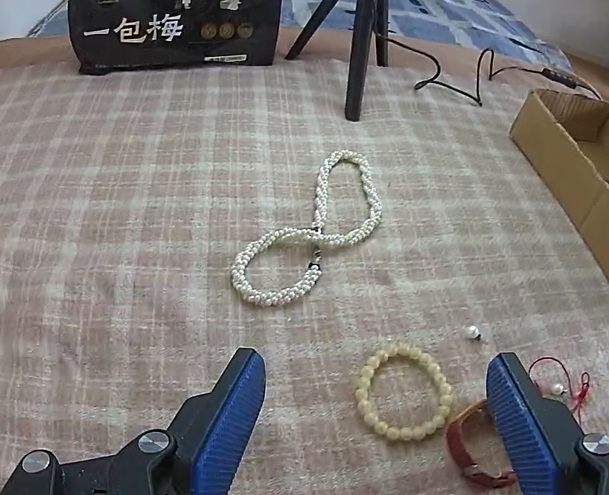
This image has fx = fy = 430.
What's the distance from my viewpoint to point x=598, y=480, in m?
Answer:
About 0.055 meters.
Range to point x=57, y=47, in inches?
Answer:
17.2 inches from the camera.
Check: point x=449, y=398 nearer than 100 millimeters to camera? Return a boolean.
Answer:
False
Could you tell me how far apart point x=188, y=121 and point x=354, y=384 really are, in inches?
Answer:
approx 10.7 inches
